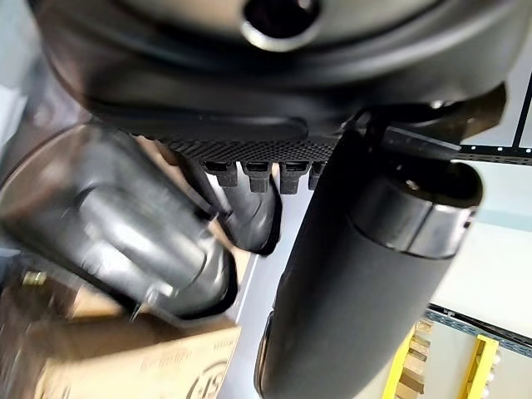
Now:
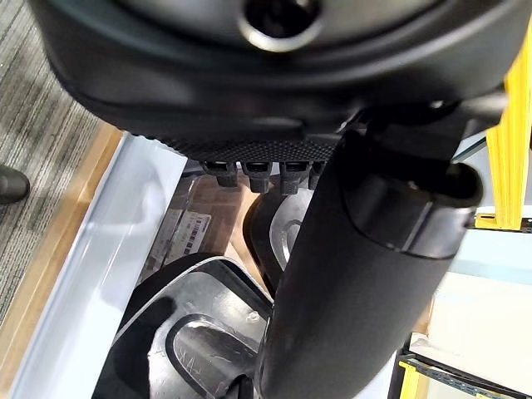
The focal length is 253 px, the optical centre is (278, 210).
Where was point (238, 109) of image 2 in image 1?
on the gripper
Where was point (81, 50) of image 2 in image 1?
on the gripper
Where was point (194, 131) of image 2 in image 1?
on the gripper
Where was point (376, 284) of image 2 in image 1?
on the gripper
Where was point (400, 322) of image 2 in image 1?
on the gripper
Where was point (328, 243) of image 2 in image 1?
on the gripper
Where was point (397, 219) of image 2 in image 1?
on the gripper
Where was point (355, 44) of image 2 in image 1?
on the gripper
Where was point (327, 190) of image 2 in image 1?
on the gripper
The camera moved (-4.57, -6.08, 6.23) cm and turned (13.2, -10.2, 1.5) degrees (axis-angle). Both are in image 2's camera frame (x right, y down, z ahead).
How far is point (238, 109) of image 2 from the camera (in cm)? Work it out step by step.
Same point in image 1: it moves with the camera, so can't triangulate
Depth ≈ 5.4 cm
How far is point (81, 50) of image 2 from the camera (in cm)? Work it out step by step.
Same point in image 1: it moves with the camera, so can't triangulate
Depth ≈ 4.7 cm
